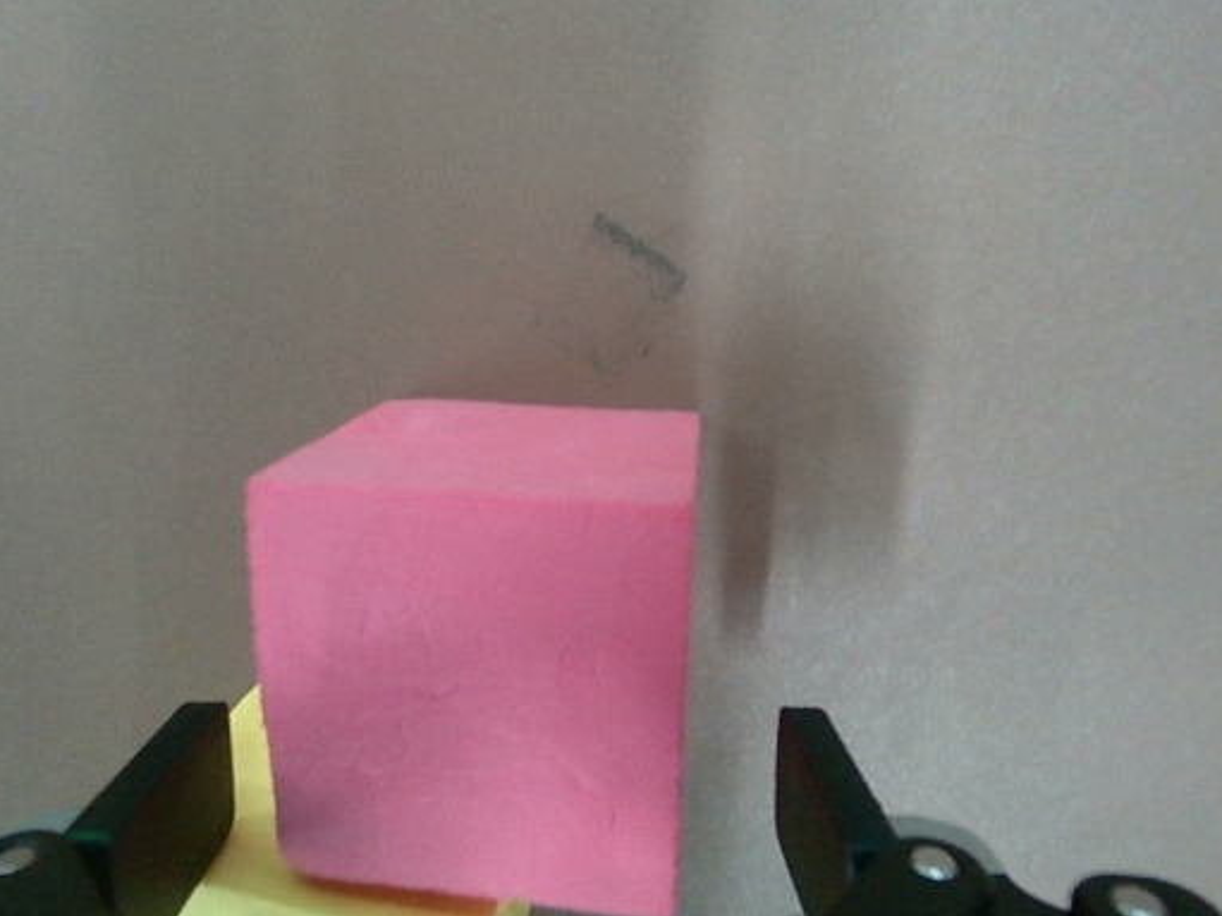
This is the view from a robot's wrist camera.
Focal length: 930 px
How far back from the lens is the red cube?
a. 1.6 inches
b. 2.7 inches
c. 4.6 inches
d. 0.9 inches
c
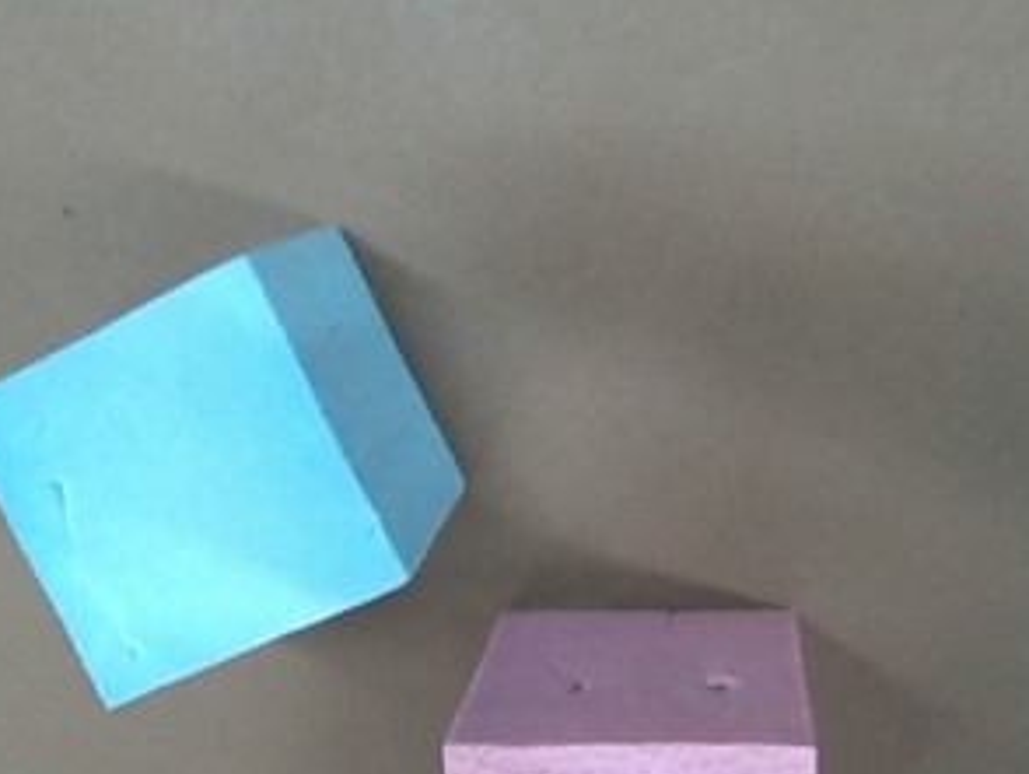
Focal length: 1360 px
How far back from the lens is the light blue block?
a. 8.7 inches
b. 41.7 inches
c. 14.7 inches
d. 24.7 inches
a
